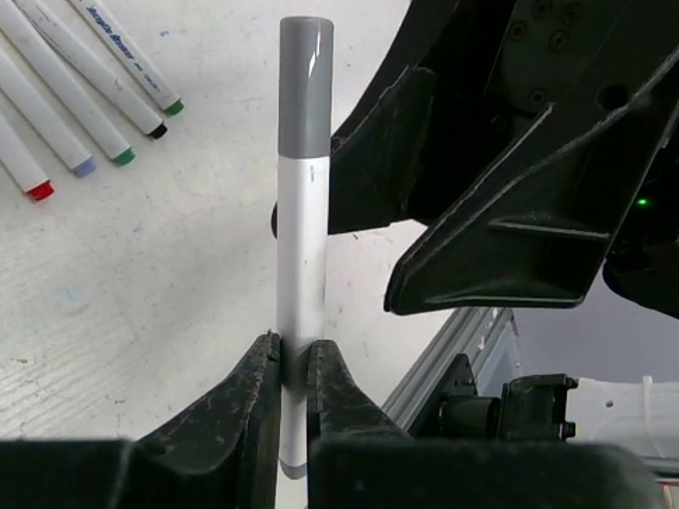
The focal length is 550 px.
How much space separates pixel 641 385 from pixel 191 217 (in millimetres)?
394

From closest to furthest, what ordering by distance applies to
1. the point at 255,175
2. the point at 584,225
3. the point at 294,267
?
the point at 294,267
the point at 584,225
the point at 255,175

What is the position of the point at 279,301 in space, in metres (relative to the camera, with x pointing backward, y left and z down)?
(-0.143, 0.016, 0.012)

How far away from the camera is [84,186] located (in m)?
0.289

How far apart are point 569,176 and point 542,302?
0.040m

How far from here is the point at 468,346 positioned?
2.265 feet

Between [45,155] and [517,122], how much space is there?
0.223 meters

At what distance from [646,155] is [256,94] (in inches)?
12.32

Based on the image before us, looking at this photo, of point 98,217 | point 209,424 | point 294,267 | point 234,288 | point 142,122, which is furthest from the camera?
point 234,288

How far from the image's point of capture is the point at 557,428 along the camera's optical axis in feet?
1.592

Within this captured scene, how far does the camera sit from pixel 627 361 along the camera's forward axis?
77.0cm

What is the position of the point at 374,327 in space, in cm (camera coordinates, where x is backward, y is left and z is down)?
(-51.4, -3.2, 6.9)

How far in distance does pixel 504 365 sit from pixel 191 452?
2.559 ft

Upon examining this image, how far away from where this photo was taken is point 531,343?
2.759 feet

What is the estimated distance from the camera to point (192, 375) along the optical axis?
13.00 inches

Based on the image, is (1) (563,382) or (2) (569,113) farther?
(1) (563,382)

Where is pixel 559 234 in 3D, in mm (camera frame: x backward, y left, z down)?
(-166, -65, -6)

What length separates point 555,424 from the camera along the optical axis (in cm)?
48.9

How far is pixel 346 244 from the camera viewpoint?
491mm

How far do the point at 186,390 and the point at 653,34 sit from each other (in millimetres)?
285

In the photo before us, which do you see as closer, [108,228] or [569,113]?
[569,113]

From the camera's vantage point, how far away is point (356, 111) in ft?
0.584

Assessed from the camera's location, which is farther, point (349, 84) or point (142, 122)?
point (349, 84)
